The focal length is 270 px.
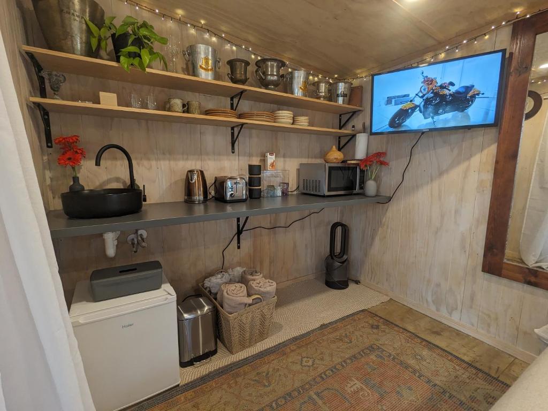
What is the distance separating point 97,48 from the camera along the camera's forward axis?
1.46 metres

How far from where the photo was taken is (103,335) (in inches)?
48.6

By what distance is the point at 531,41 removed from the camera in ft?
5.02

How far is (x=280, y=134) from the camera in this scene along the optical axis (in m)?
2.35

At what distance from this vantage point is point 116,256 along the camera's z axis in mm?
1749

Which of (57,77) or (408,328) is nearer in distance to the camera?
(57,77)

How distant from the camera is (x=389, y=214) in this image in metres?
2.41

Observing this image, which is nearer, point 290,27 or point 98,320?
point 98,320

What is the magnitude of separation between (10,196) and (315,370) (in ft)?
5.32

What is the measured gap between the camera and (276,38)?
1888 mm

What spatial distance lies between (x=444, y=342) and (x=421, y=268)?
56 centimetres

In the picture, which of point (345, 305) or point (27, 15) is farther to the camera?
point (345, 305)

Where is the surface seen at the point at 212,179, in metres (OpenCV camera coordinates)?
(-0.47, -0.20, 2.04)

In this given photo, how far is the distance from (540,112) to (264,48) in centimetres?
184

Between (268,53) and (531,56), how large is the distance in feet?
5.51

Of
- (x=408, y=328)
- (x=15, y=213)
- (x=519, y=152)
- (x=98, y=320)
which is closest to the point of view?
(x=15, y=213)

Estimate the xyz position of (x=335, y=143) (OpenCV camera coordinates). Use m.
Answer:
(0.63, -0.64, 2.72)

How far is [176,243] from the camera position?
1948 millimetres

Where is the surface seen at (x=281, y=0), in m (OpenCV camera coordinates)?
(0.04, -1.13, 1.47)

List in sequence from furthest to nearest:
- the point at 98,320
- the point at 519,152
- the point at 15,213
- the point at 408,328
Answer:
the point at 408,328 > the point at 519,152 > the point at 98,320 > the point at 15,213

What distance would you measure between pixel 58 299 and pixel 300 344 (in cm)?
148

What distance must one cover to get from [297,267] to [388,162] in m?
1.31

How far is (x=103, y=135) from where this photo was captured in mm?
1626
